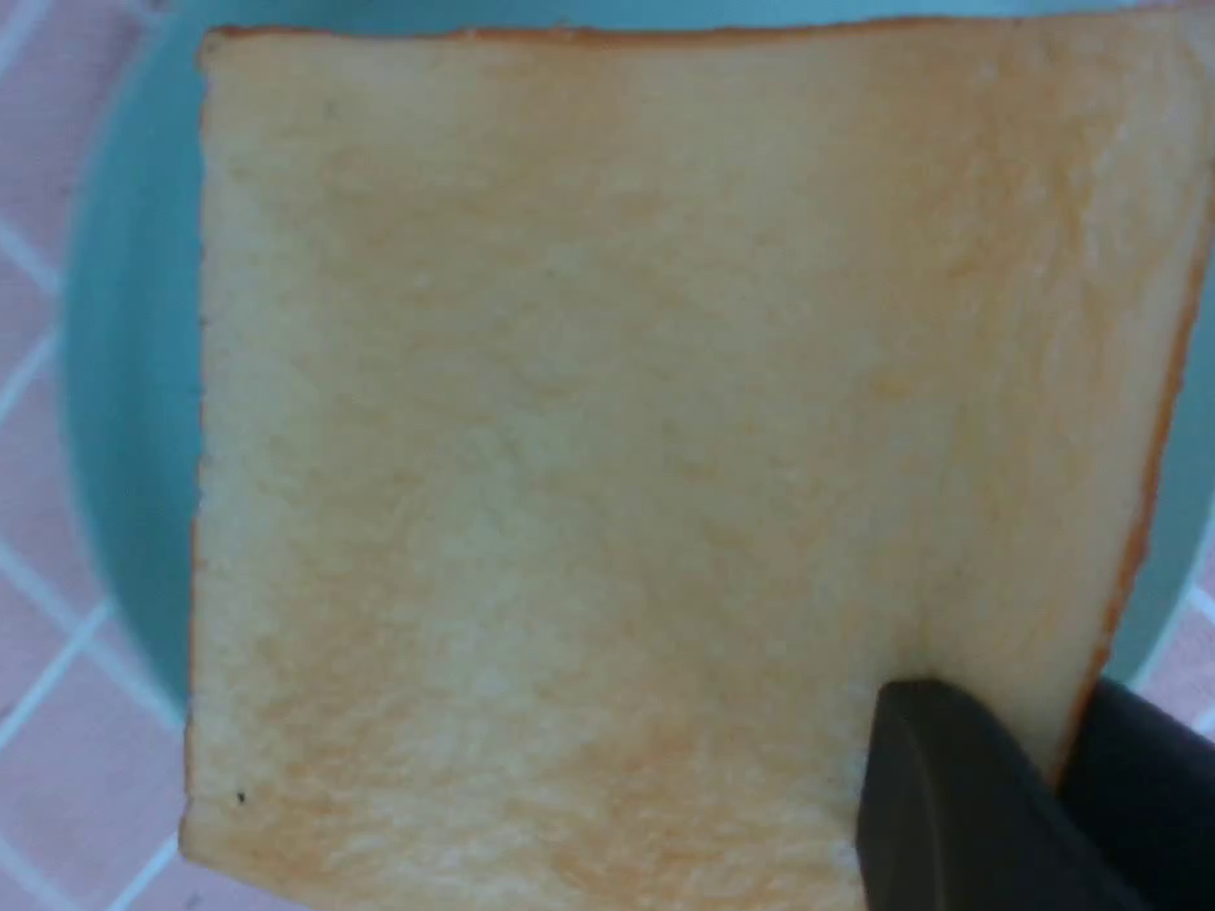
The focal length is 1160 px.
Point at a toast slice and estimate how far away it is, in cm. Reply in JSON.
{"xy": [615, 452], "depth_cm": 13.0}
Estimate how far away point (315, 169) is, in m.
0.13
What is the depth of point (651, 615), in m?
0.13
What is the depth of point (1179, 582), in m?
0.19
